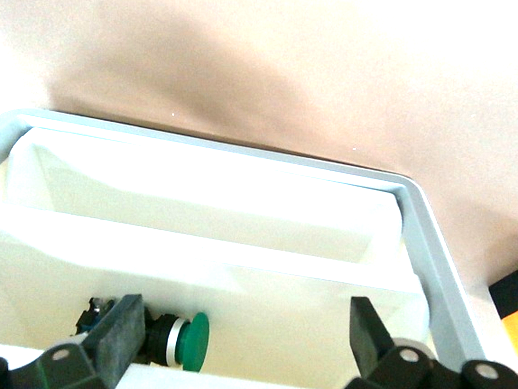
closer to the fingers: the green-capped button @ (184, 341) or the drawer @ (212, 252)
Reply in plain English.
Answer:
That's the drawer.
